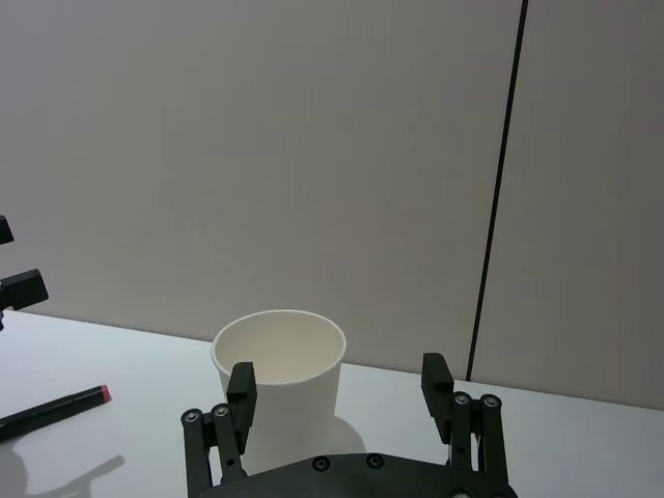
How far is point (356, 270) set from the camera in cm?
40.5

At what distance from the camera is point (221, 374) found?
0.806ft

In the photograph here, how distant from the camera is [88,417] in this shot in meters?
0.365

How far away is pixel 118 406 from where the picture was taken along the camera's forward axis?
379 millimetres

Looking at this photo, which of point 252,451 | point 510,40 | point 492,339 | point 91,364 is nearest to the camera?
point 252,451

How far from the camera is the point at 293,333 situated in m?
0.312

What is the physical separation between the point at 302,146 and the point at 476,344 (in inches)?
9.98

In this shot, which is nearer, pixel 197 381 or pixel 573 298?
pixel 573 298

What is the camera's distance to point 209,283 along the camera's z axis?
0.456 meters

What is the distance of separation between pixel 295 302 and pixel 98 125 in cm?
27.6

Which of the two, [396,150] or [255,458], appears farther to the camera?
[396,150]

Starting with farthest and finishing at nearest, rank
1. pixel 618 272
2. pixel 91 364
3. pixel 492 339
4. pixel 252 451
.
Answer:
pixel 91 364
pixel 492 339
pixel 618 272
pixel 252 451

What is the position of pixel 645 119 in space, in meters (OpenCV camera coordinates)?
(0.235, -0.096, 0.299)

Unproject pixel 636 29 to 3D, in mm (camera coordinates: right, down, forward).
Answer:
(215, -153, 283)

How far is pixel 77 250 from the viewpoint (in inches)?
19.18

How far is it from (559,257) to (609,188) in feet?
0.220

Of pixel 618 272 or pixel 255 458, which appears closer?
pixel 255 458

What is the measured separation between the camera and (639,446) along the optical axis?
33.7 centimetres

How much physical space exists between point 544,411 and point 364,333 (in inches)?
7.13

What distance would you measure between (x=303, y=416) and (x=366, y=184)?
0.208 meters

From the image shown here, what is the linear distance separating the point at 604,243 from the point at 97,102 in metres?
0.493

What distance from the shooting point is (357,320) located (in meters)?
0.424

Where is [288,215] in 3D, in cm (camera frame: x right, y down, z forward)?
(-3.9, -3.4, 40.2)
